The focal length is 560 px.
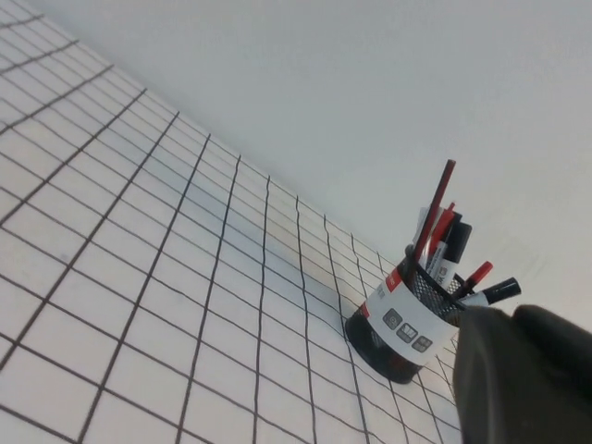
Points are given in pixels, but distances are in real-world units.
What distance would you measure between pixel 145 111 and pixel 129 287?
1.153 ft

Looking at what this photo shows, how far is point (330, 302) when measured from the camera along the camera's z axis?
0.576 m

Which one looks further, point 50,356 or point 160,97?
point 160,97

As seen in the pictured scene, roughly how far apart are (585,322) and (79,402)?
0.807 metres

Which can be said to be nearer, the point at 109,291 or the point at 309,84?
the point at 109,291

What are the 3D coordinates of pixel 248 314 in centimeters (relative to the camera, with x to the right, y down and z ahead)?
(-3.4, 6.9, 45.6)

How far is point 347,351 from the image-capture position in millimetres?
514

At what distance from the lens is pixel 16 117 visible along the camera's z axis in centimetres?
47.4

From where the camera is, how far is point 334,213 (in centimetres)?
81.6

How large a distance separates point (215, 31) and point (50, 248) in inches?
17.71

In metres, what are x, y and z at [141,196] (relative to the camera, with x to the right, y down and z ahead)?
(-0.134, -0.030, 0.503)

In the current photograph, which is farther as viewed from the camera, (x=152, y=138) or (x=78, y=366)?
(x=152, y=138)

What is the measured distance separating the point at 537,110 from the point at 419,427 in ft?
1.557

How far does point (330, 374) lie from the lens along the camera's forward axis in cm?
46.2

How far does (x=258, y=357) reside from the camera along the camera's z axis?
41.6 centimetres

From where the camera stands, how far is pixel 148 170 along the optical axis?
0.555 metres

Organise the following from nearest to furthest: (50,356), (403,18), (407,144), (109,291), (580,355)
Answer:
(580,355) → (50,356) → (109,291) → (403,18) → (407,144)

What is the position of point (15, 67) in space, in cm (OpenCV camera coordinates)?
(-26.7, -15.7, 54.8)

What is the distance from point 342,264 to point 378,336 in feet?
0.612

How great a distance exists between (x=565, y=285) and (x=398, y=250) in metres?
0.258

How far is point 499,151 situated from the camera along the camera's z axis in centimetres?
77.2

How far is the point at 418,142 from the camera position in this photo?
0.772 metres

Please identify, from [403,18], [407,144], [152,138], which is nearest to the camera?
[152,138]
